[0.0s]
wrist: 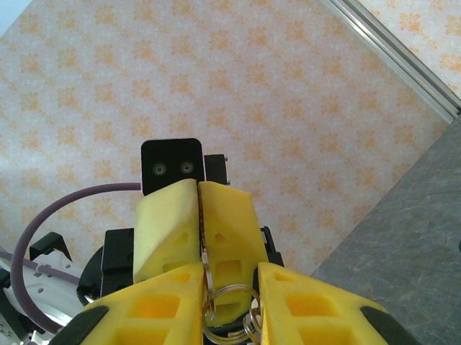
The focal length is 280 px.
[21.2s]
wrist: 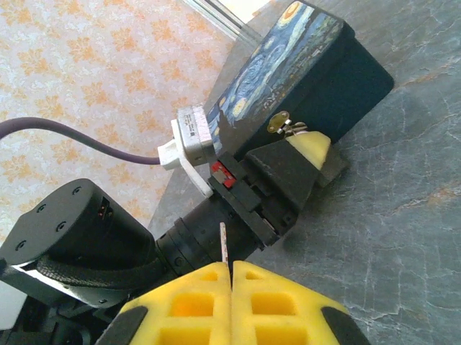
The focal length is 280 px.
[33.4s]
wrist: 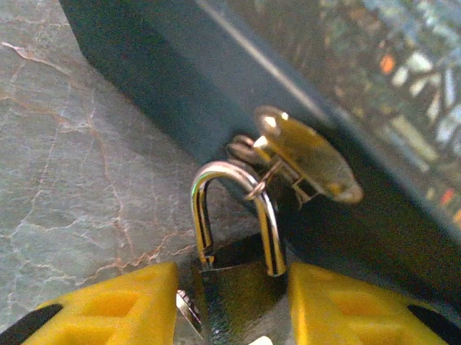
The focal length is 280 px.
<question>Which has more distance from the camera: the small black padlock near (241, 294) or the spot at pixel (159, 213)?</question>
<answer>spot at pixel (159, 213)</answer>
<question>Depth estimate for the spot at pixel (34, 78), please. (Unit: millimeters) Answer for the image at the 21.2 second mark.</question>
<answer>572</answer>
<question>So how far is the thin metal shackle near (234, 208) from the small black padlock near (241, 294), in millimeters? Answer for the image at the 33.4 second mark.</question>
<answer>35</answer>
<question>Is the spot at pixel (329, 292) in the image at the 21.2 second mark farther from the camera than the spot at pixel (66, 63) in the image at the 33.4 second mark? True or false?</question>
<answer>true</answer>
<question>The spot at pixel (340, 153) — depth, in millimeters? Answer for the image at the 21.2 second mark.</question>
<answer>253</answer>
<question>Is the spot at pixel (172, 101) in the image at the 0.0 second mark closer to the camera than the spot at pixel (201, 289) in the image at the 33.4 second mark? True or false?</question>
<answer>false</answer>
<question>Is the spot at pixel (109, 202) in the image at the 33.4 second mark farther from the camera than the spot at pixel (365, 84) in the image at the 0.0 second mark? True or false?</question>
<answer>false</answer>
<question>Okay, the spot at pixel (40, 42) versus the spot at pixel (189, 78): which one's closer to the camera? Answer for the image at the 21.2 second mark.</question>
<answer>spot at pixel (40, 42)</answer>
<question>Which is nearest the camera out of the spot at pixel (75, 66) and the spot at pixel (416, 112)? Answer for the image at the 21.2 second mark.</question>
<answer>spot at pixel (416, 112)</answer>
